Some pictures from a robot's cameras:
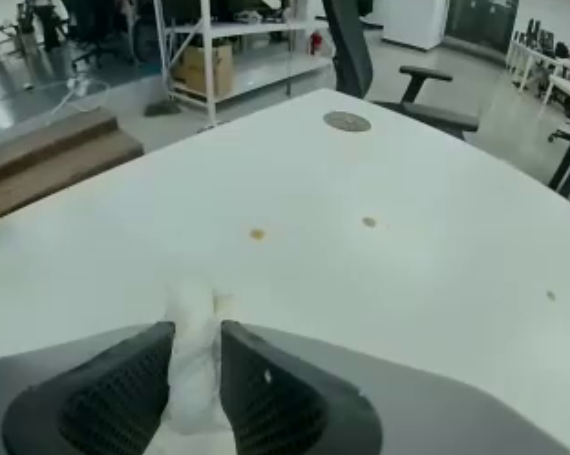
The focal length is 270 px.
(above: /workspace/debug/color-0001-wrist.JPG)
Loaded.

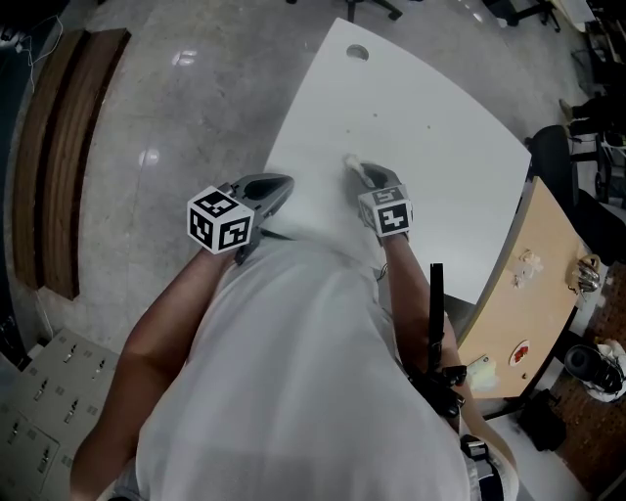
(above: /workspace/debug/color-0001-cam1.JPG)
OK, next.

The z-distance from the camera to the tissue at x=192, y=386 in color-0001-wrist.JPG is 3.9 inches.
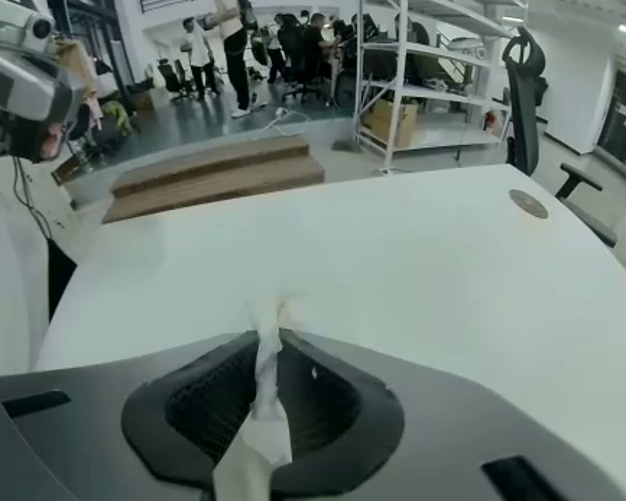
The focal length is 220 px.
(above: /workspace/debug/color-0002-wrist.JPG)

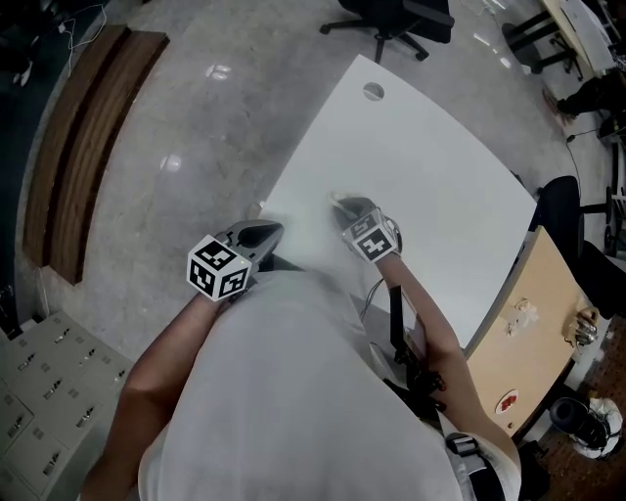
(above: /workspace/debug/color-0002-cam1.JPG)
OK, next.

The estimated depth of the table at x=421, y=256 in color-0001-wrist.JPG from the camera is 7.9 inches.
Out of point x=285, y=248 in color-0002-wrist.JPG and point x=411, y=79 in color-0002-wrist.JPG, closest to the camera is point x=285, y=248 in color-0002-wrist.JPG.
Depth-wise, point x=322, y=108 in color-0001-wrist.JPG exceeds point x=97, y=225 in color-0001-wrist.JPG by 7.4 inches.
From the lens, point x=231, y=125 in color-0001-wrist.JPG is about 12.0 inches away.
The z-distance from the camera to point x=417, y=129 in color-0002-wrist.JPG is 83.1 inches.
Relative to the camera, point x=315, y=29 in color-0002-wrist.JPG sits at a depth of 81.7 inches.
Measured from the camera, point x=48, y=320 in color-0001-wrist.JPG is 4.7 inches away.
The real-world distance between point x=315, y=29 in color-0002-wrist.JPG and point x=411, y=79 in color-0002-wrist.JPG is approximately 57.0 inches.
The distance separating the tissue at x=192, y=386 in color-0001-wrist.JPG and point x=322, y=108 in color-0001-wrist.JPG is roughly 14.0 inches.
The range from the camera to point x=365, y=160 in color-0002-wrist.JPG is 79.9 inches.
